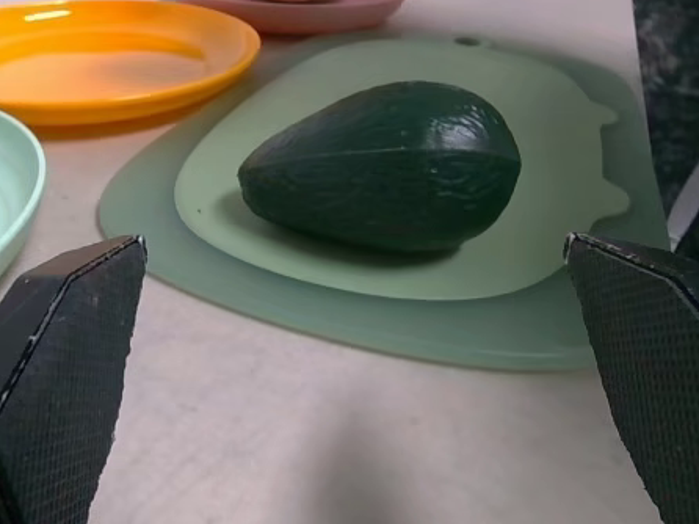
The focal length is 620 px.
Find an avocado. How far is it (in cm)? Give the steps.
Position in the image: (406, 167)
Edge pixels: (240, 167), (519, 167)
Span in pixels = 519 - 240 = 279 px
Physical span ~ 8.5 cm
Depth = focal length * physical span / span in pixels = 620 * 8.5 / 279 = 18.9 cm
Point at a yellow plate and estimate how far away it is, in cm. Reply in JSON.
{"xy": [58, 61], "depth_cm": 35.5}
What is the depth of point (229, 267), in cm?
19.4
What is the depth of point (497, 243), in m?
0.207
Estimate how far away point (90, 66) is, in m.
0.348
